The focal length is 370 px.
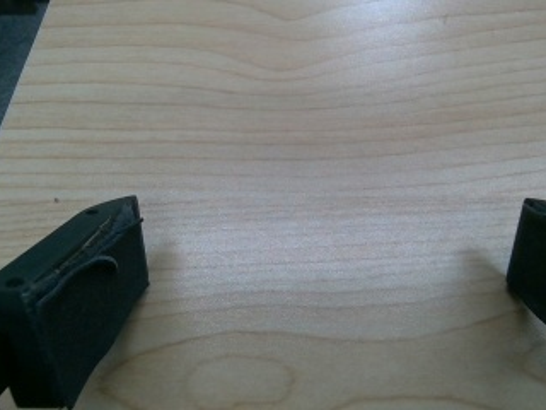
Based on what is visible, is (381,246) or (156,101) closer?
(381,246)

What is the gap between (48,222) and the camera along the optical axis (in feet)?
0.450

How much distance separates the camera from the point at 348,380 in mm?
117

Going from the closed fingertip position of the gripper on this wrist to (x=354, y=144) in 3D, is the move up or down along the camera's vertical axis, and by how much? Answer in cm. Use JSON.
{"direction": "up", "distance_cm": 3.3}

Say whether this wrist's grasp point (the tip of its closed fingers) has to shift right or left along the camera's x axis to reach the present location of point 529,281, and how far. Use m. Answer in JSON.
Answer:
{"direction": "right", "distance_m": 0.048}

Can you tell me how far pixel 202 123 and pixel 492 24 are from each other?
0.155m

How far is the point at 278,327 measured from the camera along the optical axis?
0.412ft

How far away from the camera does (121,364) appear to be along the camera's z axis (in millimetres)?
97

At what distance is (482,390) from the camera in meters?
0.112

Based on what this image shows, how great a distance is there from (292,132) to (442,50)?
0.289ft

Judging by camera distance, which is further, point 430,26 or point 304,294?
point 430,26

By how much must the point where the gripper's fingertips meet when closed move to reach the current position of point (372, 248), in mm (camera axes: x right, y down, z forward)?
(23, 9, 23)

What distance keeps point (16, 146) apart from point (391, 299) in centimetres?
16.8

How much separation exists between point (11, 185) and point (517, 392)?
196mm

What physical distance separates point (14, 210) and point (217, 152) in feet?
0.274

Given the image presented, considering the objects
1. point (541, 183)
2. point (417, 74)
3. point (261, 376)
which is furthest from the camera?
point (417, 74)

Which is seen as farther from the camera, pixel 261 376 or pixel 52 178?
pixel 52 178

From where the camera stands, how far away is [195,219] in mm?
145

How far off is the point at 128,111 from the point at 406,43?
13.7 cm

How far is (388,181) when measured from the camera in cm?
14.7

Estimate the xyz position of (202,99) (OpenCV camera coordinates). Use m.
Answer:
(-0.032, -0.048, 0.171)

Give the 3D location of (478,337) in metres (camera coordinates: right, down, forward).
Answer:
(0.067, 0.043, 0.117)

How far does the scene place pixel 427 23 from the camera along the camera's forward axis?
0.610ft

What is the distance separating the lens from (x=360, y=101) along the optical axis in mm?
166

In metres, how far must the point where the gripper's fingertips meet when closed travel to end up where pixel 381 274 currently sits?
0.035

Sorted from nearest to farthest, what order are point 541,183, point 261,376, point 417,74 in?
point 261,376 < point 541,183 < point 417,74

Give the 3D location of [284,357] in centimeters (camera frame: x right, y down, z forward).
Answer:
(0.4, 5.0, 12.1)
